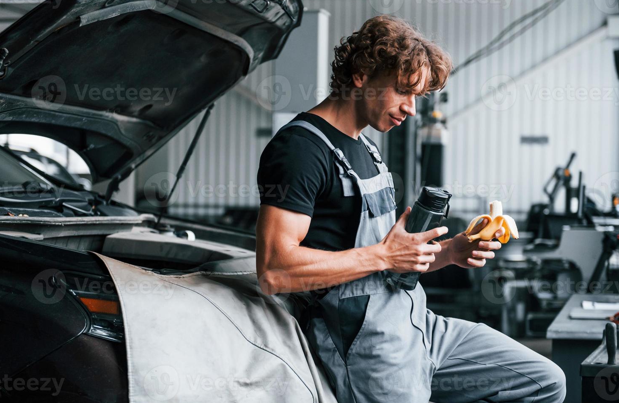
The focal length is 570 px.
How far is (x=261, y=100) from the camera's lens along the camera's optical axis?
10.1m

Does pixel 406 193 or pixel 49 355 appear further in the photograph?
pixel 406 193

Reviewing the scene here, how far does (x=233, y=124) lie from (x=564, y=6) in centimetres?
589

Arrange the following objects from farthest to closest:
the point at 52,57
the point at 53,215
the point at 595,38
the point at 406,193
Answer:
the point at 595,38, the point at 406,193, the point at 53,215, the point at 52,57

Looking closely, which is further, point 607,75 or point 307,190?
point 607,75

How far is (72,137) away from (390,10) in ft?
28.2

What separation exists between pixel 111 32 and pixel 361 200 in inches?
31.2

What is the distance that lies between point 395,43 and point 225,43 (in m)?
0.68

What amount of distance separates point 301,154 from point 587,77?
9328mm

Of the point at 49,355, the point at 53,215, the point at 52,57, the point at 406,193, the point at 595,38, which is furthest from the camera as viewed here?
the point at 595,38

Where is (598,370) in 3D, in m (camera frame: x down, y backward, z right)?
(0.47, -1.57, 0.79)

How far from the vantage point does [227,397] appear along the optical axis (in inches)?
48.4

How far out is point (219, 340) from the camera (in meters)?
1.27

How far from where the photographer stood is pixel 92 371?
119 centimetres

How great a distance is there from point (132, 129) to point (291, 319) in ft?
3.90

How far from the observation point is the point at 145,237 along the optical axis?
2.01 meters

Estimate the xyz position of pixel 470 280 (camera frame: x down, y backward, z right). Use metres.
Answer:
(0.73, -5.29, 1.49)

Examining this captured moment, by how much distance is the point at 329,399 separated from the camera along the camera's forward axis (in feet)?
4.44

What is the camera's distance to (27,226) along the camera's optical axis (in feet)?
5.36

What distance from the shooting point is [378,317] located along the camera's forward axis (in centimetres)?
136

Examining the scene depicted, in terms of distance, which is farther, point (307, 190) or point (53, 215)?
point (53, 215)

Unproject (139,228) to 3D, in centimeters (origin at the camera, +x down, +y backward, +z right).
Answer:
(11, -227, -67)

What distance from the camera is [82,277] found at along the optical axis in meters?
1.25
